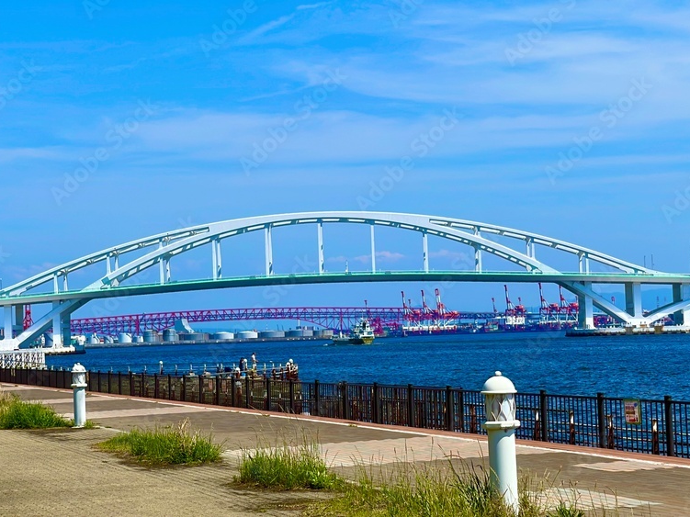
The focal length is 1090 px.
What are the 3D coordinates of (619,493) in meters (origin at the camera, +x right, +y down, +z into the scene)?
(2.55, 2.18, 10.11)

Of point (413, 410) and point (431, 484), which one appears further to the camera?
point (413, 410)

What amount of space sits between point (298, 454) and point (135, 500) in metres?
1.97

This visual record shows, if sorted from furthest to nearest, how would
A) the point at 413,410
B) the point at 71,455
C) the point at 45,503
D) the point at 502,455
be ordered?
the point at 413,410, the point at 71,455, the point at 45,503, the point at 502,455

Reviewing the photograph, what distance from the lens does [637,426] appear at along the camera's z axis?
57.0 ft

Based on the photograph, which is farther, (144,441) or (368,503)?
(144,441)

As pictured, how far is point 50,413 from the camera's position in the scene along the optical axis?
1991cm

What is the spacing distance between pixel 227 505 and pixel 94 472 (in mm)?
3221

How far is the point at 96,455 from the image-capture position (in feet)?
47.6

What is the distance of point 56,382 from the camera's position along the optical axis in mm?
38325

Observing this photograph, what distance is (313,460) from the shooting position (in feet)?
37.4

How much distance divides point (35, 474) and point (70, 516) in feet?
10.4

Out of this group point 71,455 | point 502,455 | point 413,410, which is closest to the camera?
point 502,455

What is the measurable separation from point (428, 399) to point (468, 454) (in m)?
6.37

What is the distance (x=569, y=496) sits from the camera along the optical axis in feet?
32.7

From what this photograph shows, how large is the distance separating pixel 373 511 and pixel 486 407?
1504 mm

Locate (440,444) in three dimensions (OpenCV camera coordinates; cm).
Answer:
(127, 248, 1452)

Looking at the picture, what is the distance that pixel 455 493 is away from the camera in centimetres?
863

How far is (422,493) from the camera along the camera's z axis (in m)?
8.82

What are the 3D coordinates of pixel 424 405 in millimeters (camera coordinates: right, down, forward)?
(1395, 2596, 19248)

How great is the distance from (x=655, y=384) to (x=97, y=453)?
3830 centimetres

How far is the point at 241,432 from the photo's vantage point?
17.0 meters

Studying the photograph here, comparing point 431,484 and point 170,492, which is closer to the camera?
point 431,484
